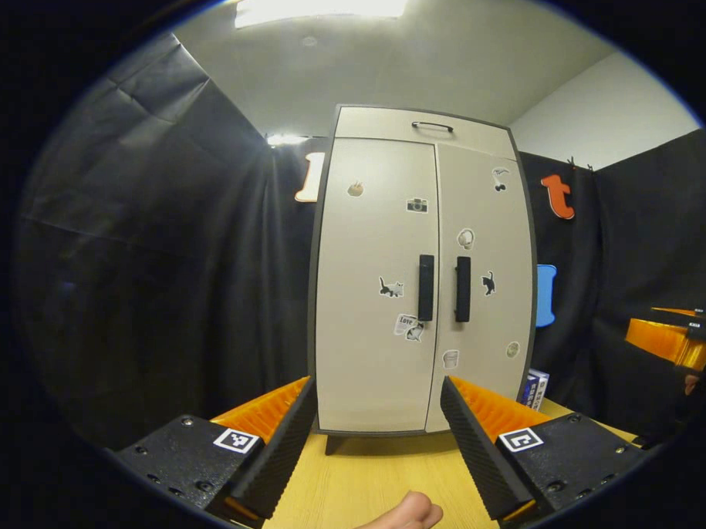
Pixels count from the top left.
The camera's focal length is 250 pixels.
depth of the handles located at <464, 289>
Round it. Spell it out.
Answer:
forty-four centimetres
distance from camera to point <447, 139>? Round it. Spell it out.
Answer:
fifty-three centimetres
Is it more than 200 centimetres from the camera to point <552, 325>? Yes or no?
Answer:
no
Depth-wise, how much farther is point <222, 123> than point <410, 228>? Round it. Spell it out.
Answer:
sixteen centimetres
